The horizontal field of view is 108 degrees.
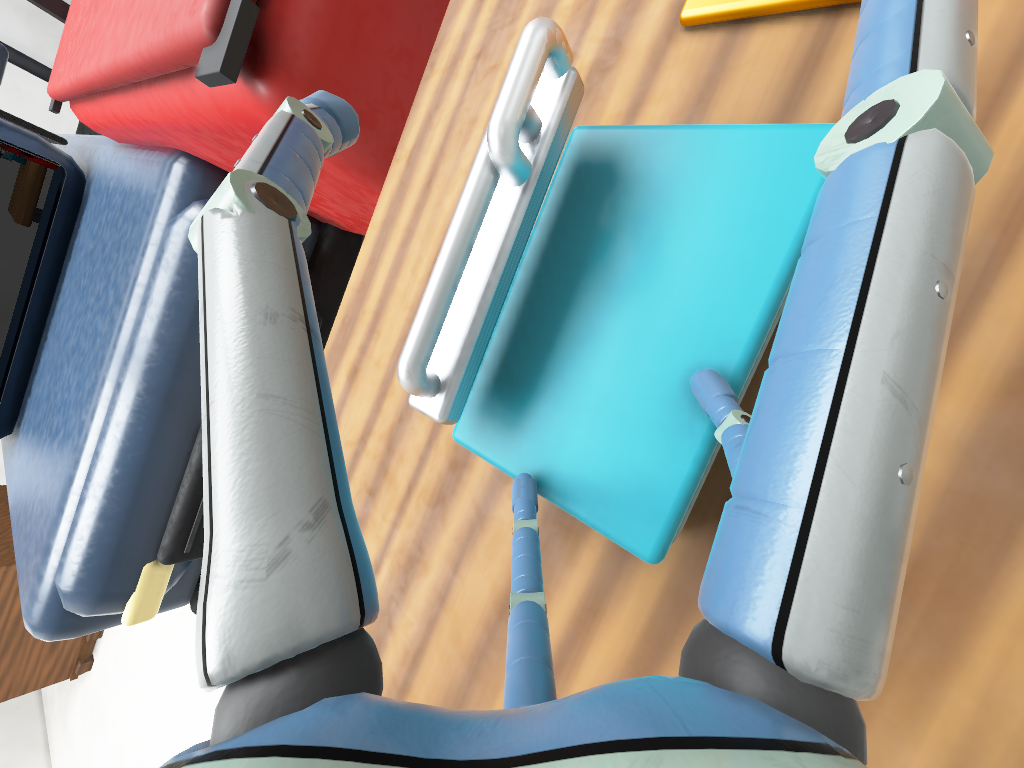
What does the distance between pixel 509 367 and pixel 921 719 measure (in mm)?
283

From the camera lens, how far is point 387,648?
14.71 inches

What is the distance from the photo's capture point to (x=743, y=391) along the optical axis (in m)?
0.207

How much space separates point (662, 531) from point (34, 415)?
2597mm

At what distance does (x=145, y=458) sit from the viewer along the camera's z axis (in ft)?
4.017

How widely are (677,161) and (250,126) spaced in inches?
30.87

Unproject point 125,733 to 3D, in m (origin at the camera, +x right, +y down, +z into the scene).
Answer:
(-2.590, 2.342, 2.504)

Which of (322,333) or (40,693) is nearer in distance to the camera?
(322,333)

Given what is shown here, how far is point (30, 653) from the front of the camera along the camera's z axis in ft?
8.809

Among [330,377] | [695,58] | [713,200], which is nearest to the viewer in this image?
[713,200]

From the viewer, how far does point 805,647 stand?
0.104 ft

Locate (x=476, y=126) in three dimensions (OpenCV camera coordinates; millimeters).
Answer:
(-39, -282, 410)

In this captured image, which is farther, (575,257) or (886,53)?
(575,257)

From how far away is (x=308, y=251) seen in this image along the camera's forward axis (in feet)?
4.765

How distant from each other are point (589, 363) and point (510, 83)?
14.7cm

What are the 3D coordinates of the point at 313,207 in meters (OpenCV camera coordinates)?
(-0.645, -0.574, 1.215)

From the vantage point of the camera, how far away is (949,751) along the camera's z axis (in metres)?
0.182

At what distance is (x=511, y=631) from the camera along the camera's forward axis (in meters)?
0.130

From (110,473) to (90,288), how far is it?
0.745m

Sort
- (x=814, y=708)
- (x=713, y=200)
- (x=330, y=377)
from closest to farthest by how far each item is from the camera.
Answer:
(x=814, y=708) → (x=713, y=200) → (x=330, y=377)

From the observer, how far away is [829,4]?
249 millimetres

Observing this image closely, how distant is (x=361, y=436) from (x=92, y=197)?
2216 mm

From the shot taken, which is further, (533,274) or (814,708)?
(533,274)
